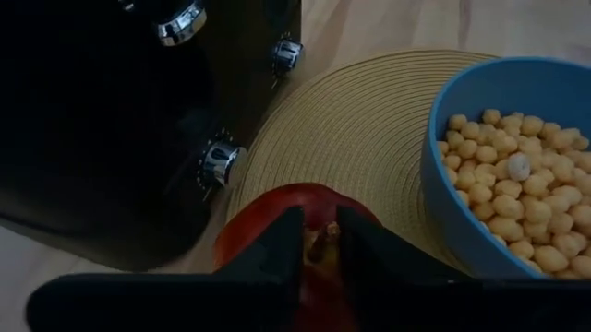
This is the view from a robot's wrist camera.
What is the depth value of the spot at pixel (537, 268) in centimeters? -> Seen from the camera, the spot at pixel (537, 268) lies at a depth of 14.4 cm.
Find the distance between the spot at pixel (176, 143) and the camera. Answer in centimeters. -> Along the camera's viewing axis, the spot at pixel (176, 143) is 13.7 cm out.
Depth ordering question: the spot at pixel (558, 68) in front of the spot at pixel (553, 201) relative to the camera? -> no
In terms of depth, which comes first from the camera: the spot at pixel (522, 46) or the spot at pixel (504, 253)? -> Of the spot at pixel (504, 253) and the spot at pixel (522, 46), the one nearer the lens is the spot at pixel (504, 253).
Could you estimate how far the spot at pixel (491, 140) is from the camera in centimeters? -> The distance between the lens and the spot at pixel (491, 140) is 18.1 cm.
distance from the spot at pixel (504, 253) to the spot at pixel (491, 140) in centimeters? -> Measured in 3D, the distance from the spot at pixel (504, 253) to the spot at pixel (491, 140) is 8.5 cm.
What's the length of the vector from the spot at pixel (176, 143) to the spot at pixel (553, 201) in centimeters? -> The vector from the spot at pixel (176, 143) to the spot at pixel (553, 201) has a length of 19.1 cm.
